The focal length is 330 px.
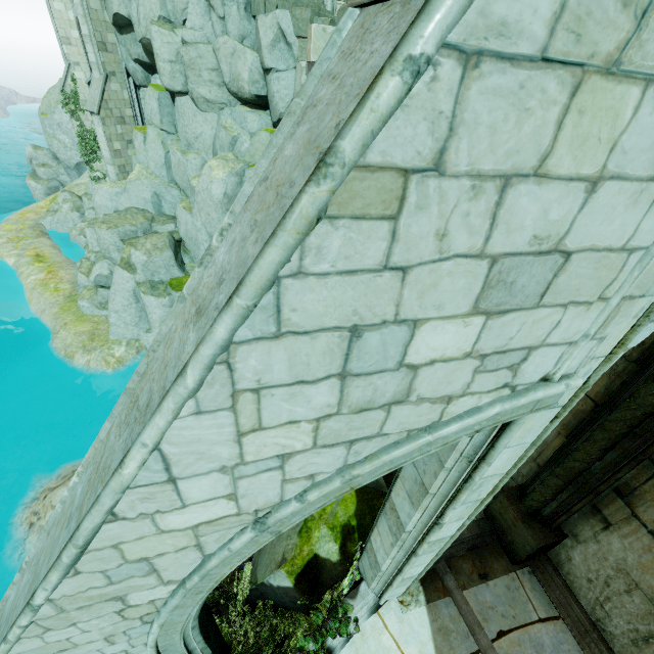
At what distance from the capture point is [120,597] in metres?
2.47

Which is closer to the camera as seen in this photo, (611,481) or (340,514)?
(611,481)

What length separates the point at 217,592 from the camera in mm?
8102

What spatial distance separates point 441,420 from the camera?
2088 mm

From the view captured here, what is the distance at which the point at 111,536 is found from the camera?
1.87 meters

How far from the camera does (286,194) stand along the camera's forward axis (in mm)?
1202

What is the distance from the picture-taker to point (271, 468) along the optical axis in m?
1.90

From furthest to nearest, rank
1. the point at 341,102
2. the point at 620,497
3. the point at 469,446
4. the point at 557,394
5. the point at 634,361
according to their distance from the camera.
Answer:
the point at 620,497 → the point at 634,361 → the point at 469,446 → the point at 557,394 → the point at 341,102

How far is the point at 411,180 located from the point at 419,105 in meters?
0.20

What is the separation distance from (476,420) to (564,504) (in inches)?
208

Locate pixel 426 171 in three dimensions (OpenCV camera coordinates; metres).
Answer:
(0.32, -0.49, 1.04)

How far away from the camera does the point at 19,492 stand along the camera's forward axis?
1134 cm

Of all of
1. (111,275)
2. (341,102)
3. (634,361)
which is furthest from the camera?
(111,275)

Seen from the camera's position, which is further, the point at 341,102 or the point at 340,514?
the point at 340,514

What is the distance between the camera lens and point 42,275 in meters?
20.3

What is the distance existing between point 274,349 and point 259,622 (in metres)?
8.27

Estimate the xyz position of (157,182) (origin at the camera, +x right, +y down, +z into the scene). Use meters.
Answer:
(-9.83, -8.41, 19.02)

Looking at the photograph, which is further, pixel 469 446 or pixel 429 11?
pixel 469 446

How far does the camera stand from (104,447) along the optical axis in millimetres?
2213

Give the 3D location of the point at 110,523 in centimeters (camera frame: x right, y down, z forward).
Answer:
(-118, 108, 179)

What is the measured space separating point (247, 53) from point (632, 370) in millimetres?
17231

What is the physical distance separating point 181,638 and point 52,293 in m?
21.8

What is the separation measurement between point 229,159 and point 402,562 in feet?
56.0
